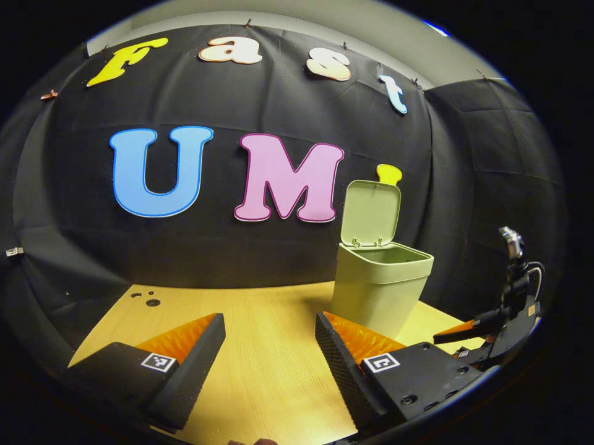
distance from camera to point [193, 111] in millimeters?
About 435 mm
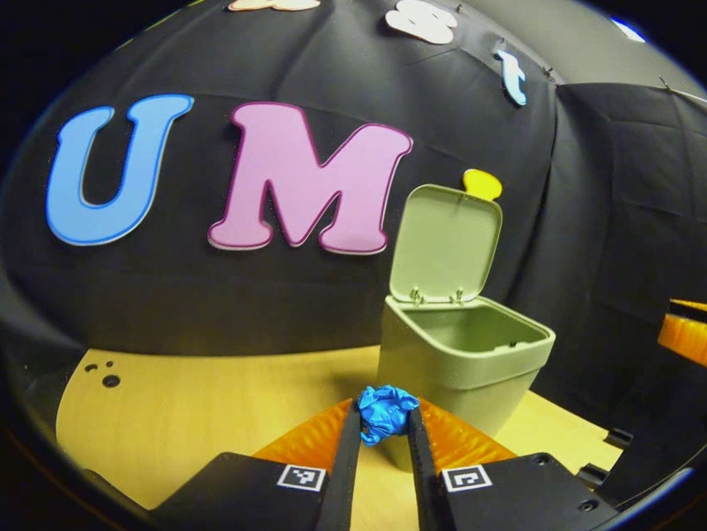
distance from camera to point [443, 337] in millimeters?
About 461 mm
